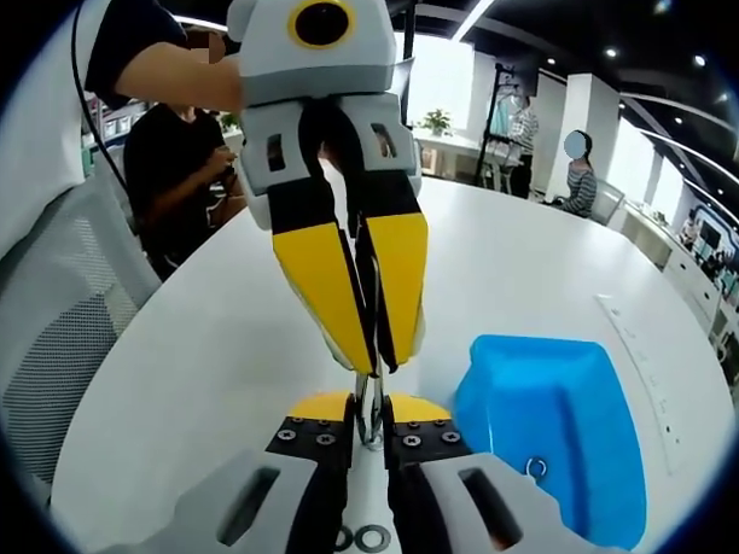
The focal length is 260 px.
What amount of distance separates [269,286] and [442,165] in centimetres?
305.1

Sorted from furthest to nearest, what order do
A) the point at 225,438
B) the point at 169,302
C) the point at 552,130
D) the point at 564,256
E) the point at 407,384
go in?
the point at 552,130, the point at 564,256, the point at 169,302, the point at 407,384, the point at 225,438

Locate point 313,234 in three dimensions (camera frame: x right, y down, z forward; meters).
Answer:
(-0.017, -0.013, 0.075)

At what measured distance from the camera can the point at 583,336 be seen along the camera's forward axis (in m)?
0.206

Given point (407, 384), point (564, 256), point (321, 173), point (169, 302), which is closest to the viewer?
point (321, 173)

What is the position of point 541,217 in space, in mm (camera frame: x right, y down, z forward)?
(418, -145, 507)

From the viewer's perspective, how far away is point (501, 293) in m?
0.258

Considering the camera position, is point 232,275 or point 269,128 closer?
point 269,128

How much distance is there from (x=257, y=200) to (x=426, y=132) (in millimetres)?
3013

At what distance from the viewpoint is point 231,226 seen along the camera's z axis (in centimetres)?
34.1

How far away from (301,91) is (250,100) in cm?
2.6

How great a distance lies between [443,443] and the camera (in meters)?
0.066

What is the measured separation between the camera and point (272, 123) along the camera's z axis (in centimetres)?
9.5

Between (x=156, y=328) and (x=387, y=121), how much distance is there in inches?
9.86

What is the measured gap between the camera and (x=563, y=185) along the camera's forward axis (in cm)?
286.2

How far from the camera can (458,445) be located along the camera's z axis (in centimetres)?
6.3

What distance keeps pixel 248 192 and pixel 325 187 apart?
30mm

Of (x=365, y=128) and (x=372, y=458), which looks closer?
(x=365, y=128)

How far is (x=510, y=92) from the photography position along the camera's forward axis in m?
1.218

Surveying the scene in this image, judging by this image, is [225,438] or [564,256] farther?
[564,256]

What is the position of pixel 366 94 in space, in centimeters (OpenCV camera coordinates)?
(-0.2, -9.6, 10.9)

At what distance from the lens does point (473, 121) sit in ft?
10.621
